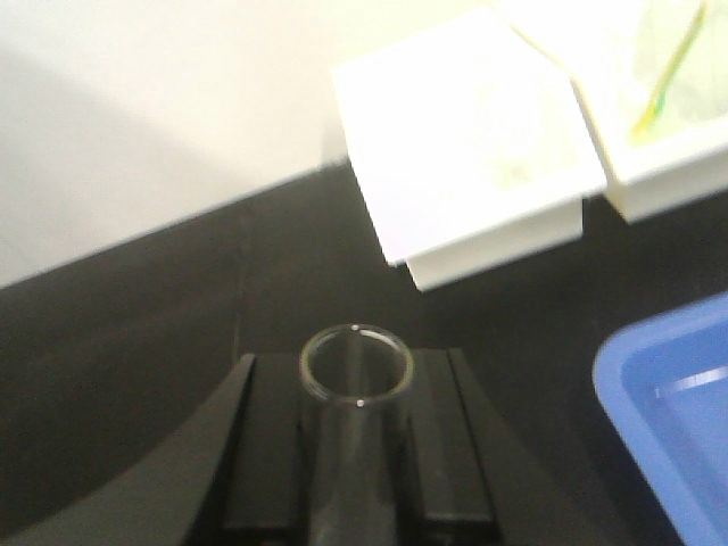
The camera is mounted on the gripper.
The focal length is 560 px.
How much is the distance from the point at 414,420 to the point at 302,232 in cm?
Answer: Roughly 48.6 centimetres in a straight line.
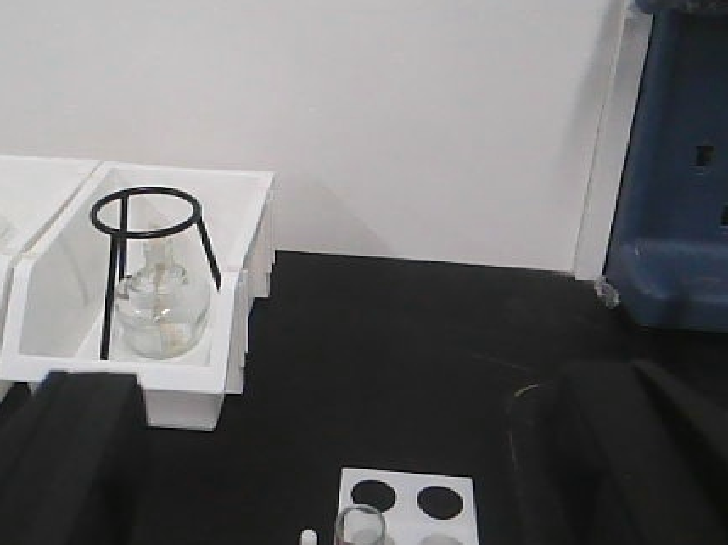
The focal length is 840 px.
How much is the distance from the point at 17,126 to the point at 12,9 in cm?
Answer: Roughly 11.3 centimetres in a straight line.
